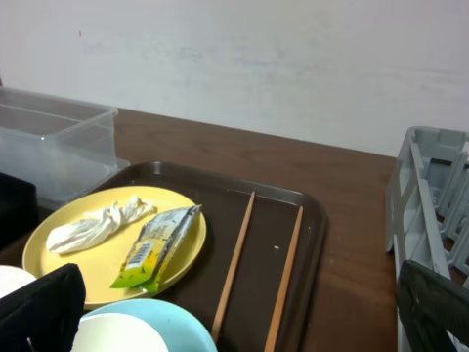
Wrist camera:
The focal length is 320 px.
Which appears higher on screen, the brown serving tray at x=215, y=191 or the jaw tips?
The brown serving tray at x=215, y=191.

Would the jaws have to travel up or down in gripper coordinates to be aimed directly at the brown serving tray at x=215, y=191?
Down.

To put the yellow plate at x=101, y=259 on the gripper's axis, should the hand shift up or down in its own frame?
Down.

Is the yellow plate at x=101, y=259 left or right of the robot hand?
Left.

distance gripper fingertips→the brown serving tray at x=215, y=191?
358 mm.

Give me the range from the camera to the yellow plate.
330 mm.

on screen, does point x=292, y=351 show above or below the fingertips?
Below.

